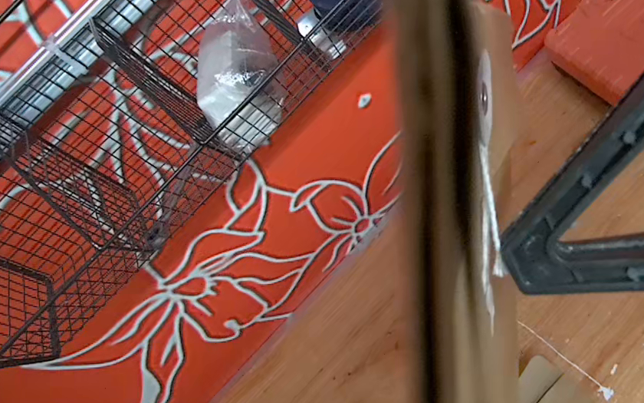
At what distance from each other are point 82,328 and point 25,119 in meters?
0.231

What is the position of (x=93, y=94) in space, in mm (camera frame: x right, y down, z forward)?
(-188, -87, 514)

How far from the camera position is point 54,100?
1.644 feet

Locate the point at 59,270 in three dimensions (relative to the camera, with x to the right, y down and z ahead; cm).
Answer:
(-23.9, 6.2, 57.3)

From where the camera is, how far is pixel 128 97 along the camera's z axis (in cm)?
53.5

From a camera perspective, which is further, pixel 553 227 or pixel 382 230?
pixel 382 230

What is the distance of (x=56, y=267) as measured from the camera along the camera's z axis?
0.571m

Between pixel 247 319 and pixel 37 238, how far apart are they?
259 mm

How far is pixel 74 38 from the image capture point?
19.00 inches

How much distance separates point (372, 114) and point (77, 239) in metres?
0.333

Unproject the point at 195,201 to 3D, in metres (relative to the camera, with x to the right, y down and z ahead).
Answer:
(-0.126, 0.000, 0.608)

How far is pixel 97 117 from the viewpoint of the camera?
525 millimetres

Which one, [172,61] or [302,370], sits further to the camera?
[302,370]

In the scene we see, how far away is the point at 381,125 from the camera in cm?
66.6

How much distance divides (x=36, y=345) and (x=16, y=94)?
244mm

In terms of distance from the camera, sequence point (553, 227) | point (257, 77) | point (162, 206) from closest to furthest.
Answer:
point (553, 227) < point (257, 77) < point (162, 206)

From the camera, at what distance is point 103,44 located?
44.2 centimetres

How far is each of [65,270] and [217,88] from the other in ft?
0.835

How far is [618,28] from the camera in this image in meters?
0.532

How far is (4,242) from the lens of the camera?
54.2 cm

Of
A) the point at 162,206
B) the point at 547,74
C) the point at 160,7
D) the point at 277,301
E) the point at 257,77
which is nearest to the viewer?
the point at 257,77

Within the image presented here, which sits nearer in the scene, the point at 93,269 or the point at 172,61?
the point at 172,61
